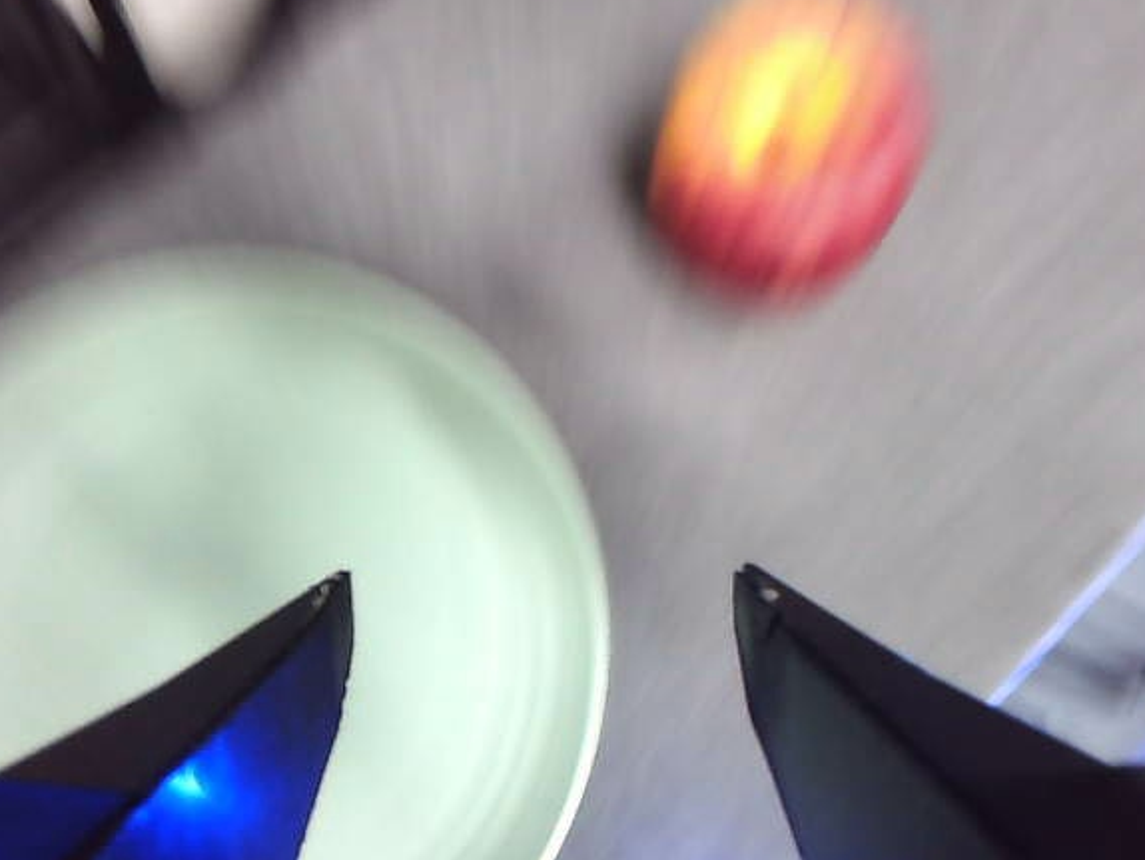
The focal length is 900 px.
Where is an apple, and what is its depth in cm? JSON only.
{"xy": [790, 126], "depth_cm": 22.4}
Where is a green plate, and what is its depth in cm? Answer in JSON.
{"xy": [234, 537], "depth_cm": 25.9}
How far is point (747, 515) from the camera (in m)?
0.27
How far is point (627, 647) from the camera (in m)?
0.26
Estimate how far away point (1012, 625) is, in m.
0.27
